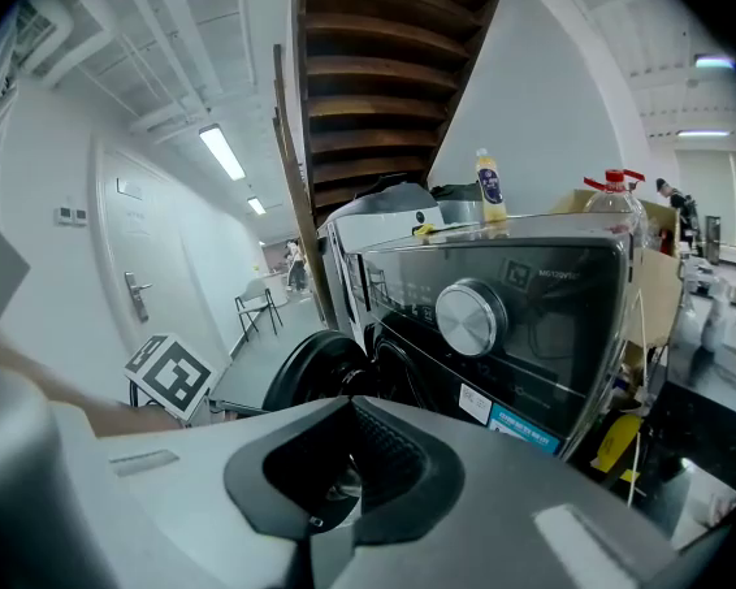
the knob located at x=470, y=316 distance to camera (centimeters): 14.0
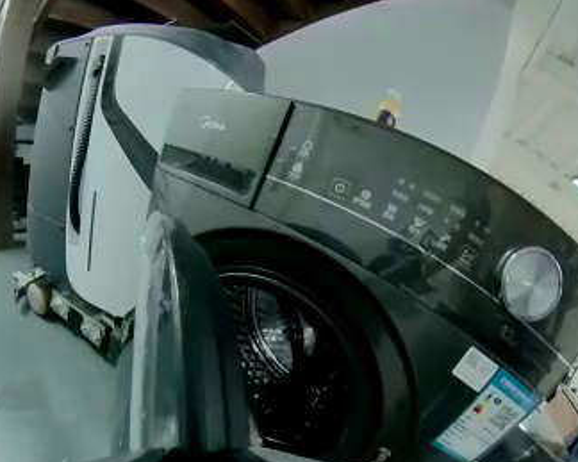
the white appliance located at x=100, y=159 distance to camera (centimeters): 59.1
